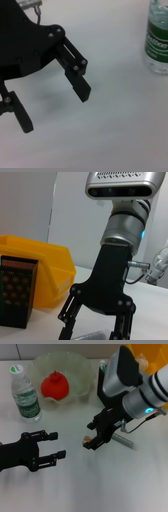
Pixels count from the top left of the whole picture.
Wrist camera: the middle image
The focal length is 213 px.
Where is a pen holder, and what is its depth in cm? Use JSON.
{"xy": [11, 292], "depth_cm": 36.1}
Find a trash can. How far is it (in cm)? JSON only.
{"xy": [39, 268], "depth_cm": 43.1}
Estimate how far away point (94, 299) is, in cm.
26.0
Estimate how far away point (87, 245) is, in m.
0.872
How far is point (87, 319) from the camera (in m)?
0.444
